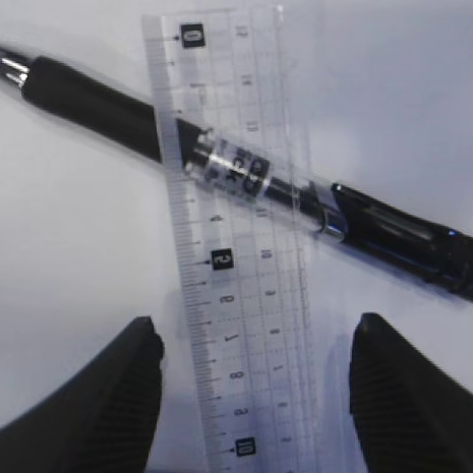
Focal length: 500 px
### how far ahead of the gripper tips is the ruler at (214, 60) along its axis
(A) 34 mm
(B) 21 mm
(B) 21 mm

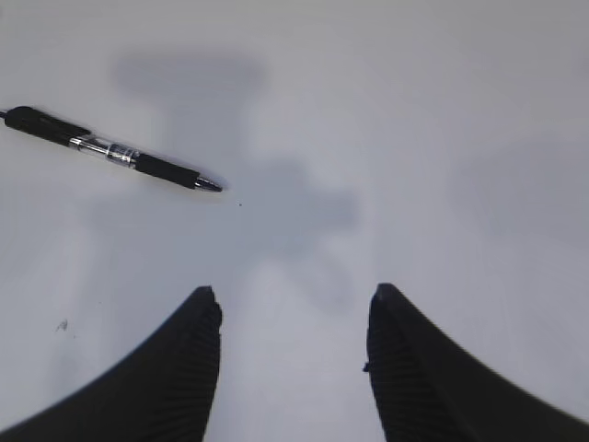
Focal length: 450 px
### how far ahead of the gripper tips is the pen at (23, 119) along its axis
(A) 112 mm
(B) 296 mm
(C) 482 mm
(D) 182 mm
(D) 182 mm

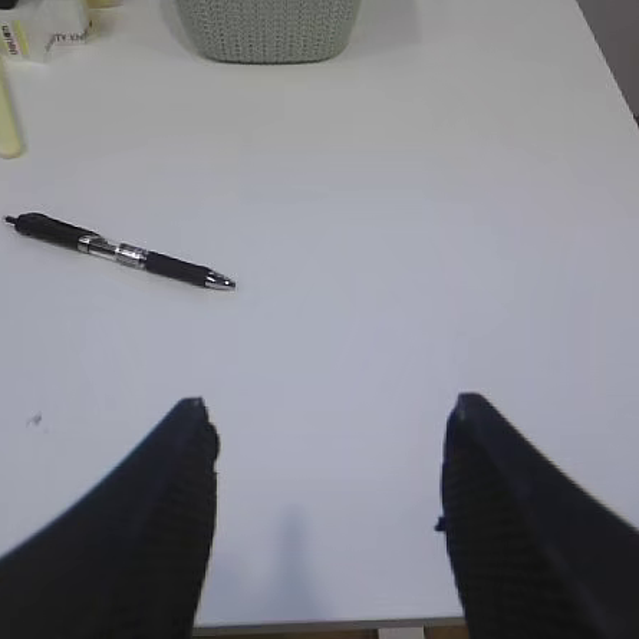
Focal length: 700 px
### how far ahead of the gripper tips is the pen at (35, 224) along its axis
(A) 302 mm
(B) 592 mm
(A) 302 mm

